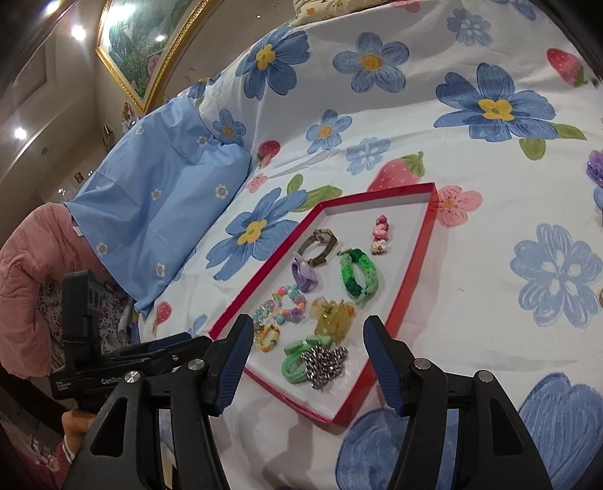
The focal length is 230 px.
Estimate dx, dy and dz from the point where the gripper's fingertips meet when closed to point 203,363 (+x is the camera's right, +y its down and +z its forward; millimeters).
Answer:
(-41, 4, -53)

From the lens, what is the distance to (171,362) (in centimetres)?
14.9

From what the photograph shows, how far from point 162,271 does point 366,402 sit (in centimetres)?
65.9

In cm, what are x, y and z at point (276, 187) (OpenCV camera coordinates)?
(-8.2, -19.4, 60.6)

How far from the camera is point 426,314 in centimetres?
17.8

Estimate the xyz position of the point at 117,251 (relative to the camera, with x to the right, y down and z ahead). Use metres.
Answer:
(-0.658, -0.026, 0.611)

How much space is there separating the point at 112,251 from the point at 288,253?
68.5cm

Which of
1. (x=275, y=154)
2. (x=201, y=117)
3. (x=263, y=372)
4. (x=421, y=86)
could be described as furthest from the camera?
(x=201, y=117)

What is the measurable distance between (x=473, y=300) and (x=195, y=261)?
62.8 cm

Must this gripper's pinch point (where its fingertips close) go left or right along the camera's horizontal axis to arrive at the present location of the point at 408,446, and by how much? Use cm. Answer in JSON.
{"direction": "right", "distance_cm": 2.5}

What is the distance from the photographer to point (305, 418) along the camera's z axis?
6.17 inches

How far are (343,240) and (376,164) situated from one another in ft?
0.674

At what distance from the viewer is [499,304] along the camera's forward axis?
5.47 inches

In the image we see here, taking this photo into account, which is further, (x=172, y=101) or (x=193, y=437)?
(x=172, y=101)

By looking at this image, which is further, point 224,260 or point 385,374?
point 224,260

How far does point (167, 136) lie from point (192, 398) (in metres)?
1.043

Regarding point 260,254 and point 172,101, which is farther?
point 172,101

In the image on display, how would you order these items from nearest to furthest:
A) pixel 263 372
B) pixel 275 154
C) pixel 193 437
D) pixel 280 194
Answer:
1. pixel 193 437
2. pixel 263 372
3. pixel 280 194
4. pixel 275 154

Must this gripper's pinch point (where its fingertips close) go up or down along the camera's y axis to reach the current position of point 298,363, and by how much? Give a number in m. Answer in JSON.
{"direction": "down", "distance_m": 0.058}

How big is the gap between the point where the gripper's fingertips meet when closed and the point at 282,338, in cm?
13.0

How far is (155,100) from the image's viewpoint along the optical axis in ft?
3.440

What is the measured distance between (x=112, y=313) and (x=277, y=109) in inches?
36.53

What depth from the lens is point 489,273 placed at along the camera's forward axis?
16.2cm

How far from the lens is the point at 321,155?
0.539m

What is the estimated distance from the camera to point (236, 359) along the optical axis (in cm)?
9.1

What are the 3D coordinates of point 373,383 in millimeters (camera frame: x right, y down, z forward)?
(51, 95, 153)

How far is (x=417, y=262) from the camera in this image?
7.92 inches
